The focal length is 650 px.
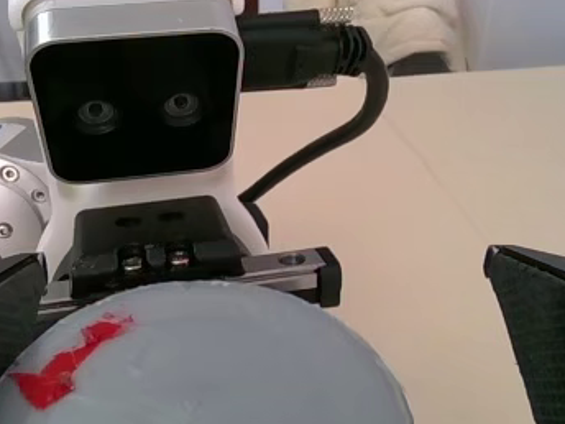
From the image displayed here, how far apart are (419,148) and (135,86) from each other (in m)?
0.460

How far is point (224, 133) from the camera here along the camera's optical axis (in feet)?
0.464

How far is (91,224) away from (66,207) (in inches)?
0.43

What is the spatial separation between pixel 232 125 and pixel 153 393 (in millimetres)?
79

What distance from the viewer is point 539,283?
0.090 m

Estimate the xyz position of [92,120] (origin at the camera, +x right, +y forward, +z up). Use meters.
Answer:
(-0.038, 0.128, 0.018)

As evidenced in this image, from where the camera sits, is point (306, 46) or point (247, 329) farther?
point (306, 46)

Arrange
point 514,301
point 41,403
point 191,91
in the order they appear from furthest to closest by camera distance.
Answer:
point 191,91, point 514,301, point 41,403

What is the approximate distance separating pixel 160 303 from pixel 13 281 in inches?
0.75

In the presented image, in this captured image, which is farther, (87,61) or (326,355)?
(87,61)

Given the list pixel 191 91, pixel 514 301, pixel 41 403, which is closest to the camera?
pixel 41 403

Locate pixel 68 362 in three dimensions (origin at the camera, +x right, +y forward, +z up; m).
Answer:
(-0.026, 0.076, -0.018)

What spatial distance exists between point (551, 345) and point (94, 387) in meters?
0.058

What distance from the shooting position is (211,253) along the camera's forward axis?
0.439 ft

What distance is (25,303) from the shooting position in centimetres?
8.5

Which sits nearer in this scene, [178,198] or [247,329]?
[247,329]

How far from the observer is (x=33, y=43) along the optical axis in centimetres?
11.3

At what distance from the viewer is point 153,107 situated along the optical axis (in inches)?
5.12

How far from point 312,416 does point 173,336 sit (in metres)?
0.019

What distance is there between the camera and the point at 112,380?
73 mm

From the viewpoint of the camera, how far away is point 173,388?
0.234ft

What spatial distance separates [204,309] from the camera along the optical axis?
0.082 m

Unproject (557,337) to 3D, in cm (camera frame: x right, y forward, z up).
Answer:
(3.5, 8.6, -1.6)
